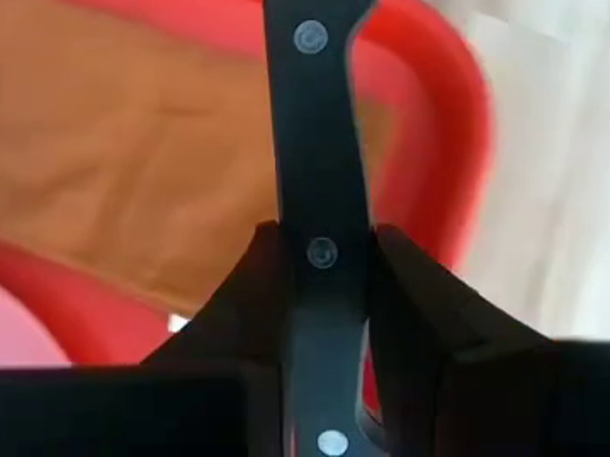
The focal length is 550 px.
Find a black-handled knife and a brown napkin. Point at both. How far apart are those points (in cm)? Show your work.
Black-handled knife: pixel (316, 135), depth ≈ 10.0 cm
Brown napkin: pixel (92, 135), depth ≈ 25.7 cm
Offset across the image ≈ 9.2 cm
Depth offset = 25.7 - 10.0 = 15.7 cm
Distance = √(offset across the image² + depth offset²) = √(9.2² + 15.7²) = 18.2 cm
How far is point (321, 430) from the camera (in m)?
0.10
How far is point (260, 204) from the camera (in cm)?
24.5
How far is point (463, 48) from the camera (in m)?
0.25
